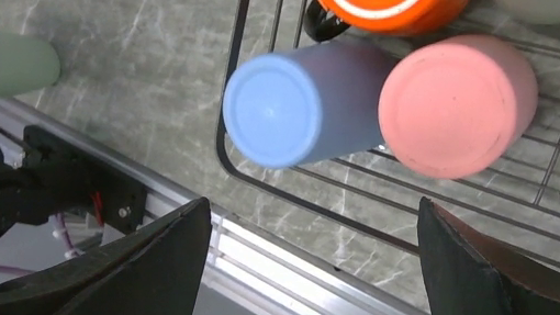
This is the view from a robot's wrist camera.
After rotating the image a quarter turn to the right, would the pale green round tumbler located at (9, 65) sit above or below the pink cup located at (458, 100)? above
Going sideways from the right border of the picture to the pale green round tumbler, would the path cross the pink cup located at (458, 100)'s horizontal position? yes
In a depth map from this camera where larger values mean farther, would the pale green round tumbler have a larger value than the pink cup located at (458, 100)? yes
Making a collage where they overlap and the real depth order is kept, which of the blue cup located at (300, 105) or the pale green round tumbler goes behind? the pale green round tumbler
